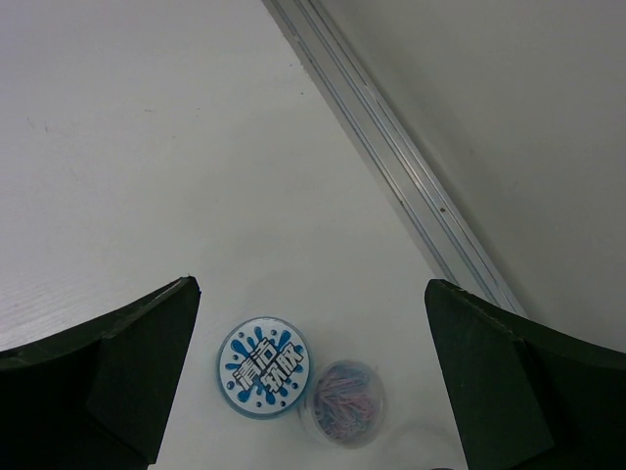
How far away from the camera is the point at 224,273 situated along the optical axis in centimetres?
33.0

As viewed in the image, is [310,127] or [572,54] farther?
[310,127]

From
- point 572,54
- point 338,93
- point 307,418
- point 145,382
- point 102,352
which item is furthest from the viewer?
point 338,93

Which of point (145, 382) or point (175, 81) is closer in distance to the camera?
point (145, 382)

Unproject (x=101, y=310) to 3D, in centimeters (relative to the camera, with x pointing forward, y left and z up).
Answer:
(29.8, 16.2, -6.0)

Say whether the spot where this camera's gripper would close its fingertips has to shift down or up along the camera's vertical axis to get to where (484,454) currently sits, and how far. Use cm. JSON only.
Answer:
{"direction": "down", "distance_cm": 3.6}

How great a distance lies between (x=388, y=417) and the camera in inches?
12.52

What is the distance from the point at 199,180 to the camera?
355 mm

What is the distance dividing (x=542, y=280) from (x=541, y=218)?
0.248 feet

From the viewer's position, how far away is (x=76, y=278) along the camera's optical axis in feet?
0.990

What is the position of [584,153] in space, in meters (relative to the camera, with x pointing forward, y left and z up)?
(0.335, -0.242, 0.070)

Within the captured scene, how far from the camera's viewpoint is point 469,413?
10.8 cm

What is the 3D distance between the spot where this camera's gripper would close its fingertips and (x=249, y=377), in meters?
0.123

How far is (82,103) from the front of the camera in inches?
14.02

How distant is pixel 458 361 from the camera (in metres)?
0.116

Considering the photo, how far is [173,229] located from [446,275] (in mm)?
273

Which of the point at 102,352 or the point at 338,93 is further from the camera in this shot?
the point at 338,93

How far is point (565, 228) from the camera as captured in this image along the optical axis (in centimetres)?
37.9

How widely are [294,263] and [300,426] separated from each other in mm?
133

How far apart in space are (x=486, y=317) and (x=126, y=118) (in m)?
0.364

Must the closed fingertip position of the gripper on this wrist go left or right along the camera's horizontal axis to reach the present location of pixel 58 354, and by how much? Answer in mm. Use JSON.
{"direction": "left", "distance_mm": 50}

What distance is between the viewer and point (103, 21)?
0.394m

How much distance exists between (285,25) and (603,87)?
346 millimetres

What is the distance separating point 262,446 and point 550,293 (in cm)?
34.4

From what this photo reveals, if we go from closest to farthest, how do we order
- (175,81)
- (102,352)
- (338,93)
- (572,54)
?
(102,352), (572,54), (175,81), (338,93)

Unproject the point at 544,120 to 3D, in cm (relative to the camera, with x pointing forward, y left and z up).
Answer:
(35.2, -21.7, 10.4)

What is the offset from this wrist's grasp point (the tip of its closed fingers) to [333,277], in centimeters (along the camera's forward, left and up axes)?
(20.2, -2.1, -1.9)
